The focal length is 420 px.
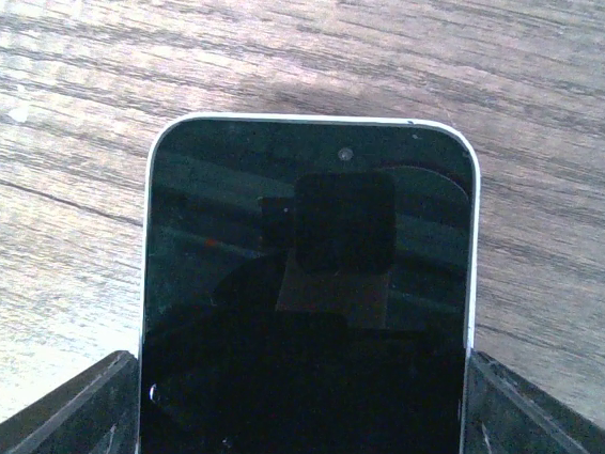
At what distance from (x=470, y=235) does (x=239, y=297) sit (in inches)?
2.00

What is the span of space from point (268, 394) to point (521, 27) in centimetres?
11.5

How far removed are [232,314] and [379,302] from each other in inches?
1.25

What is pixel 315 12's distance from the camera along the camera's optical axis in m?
0.118

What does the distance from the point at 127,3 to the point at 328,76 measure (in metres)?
0.064

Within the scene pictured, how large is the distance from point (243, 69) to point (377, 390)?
91 millimetres

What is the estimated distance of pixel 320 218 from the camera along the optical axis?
0.090 m

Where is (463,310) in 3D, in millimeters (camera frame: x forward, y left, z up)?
(88, -34, -18)

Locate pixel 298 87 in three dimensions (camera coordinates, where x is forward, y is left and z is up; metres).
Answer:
(0.118, 0.001, 0.040)

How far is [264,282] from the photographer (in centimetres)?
9.0

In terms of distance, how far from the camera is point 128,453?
9.0 centimetres

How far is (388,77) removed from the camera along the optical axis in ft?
0.382

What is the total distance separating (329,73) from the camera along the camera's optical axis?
4.62 inches

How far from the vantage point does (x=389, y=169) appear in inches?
3.49

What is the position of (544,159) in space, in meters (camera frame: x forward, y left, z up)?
(0.114, -0.065, 0.018)

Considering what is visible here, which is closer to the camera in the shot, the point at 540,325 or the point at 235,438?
the point at 235,438

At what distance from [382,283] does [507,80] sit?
0.070 m

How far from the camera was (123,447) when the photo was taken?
88 millimetres

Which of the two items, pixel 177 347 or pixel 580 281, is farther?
pixel 580 281

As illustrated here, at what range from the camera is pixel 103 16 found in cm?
12.2
